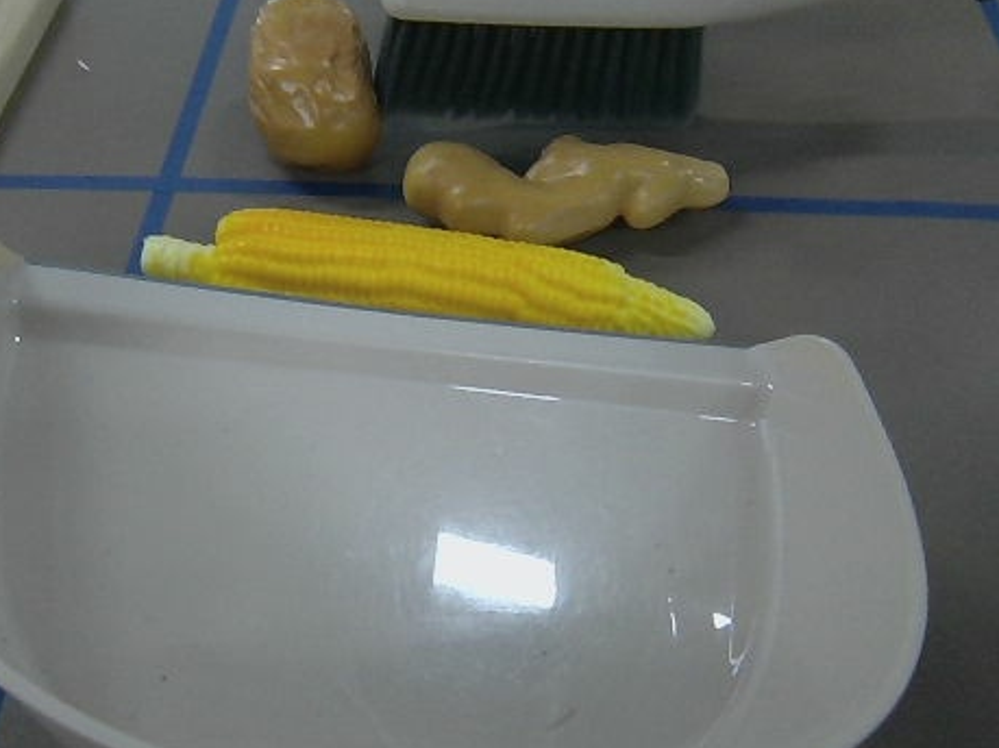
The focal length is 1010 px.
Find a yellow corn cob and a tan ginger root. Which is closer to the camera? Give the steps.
Yellow corn cob: pixel (355, 262), depth ≈ 35.0 cm
Tan ginger root: pixel (582, 185), depth ≈ 40.2 cm
Compare the depths: 35.0 < 40.2
Closer: yellow corn cob
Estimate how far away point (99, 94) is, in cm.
49.7
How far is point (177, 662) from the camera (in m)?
0.232
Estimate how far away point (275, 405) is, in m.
0.264
